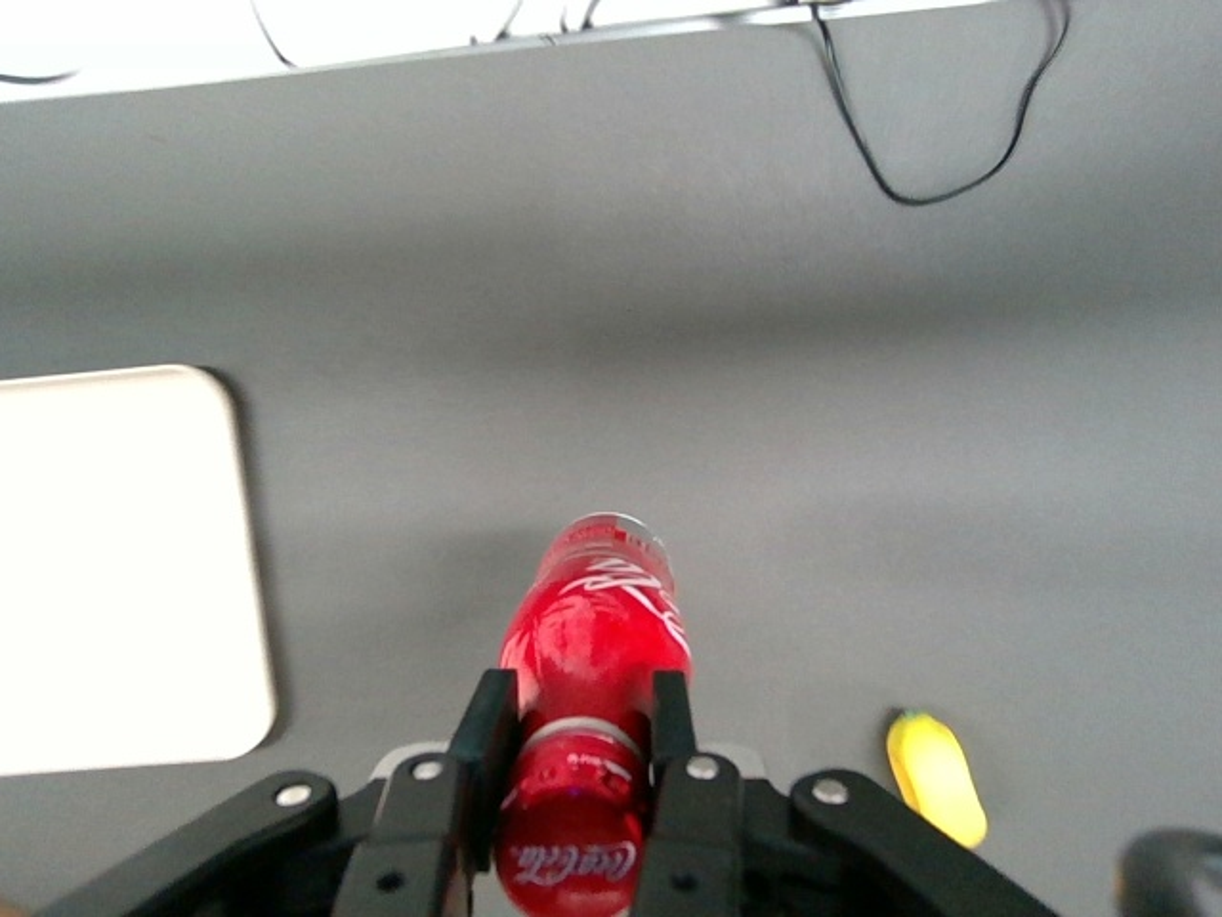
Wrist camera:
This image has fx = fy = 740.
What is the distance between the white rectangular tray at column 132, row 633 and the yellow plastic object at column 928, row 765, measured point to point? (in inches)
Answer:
About 20.8 in
